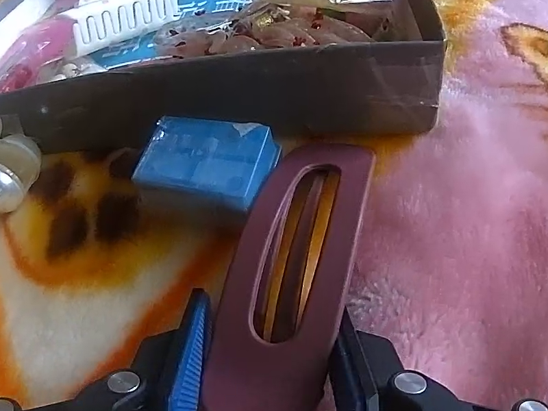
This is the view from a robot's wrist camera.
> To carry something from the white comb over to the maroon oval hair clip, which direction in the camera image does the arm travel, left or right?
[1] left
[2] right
[2]
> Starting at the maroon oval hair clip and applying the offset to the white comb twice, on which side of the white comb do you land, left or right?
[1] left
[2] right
[1]
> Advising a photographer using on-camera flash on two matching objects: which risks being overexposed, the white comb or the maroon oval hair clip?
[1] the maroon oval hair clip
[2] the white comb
[1]
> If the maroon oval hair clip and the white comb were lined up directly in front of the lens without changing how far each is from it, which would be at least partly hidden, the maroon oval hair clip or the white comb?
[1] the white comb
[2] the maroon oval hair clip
[1]
